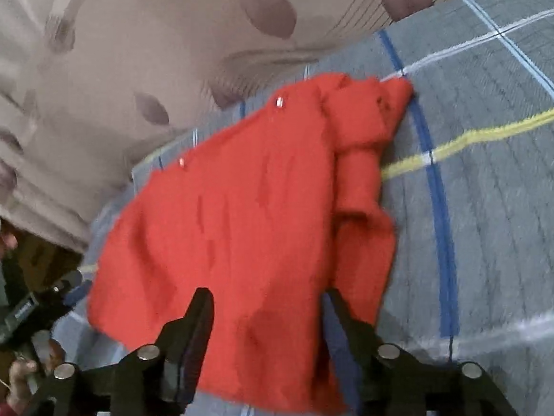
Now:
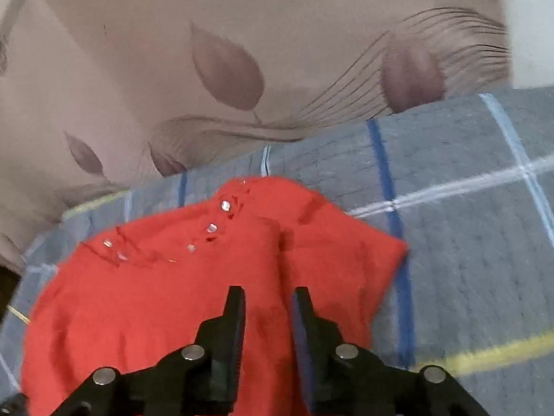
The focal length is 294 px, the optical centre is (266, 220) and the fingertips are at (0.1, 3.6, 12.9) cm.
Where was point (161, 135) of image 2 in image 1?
[219, 74]
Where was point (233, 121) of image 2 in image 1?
[277, 50]
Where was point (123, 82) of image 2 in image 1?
[185, 35]
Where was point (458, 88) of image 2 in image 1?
out of view
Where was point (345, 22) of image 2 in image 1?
out of view
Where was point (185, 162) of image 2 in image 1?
[242, 92]
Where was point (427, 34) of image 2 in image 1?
out of view
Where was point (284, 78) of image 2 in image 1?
[310, 10]
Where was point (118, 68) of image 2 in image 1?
[180, 24]
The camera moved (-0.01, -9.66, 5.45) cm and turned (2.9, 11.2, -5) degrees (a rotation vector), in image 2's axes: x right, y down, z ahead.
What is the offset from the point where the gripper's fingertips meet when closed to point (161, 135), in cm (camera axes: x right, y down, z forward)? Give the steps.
Same point in image 1: (219, 74)
Lens distortion: too large to triangulate
Depth by eye ≈ 30.3 cm
Right of the camera ≈ -11.7 cm
Down from the camera ≈ -9.4 cm
Offset = (right, down, depth) − fingertips = (-11.7, -9.4, 30.3) − (0.1, 3.6, 12.9) = (-11.8, -13.0, 17.4) cm
Is that point where the fingertips would close? no
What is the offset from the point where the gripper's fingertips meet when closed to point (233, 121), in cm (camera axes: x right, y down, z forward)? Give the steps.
Same point in image 1: (277, 50)
Lens distortion: too large to triangulate
Depth by eye ≈ 26.8 cm
Right of the camera ≈ -3.1 cm
Down from the camera ≈ -9.3 cm
Offset = (right, down, depth) − fingertips = (-3.1, -9.3, 26.8) − (0.1, 3.6, 12.9) = (-3.2, -12.9, 13.9) cm
Is that point where the fingertips would close? no
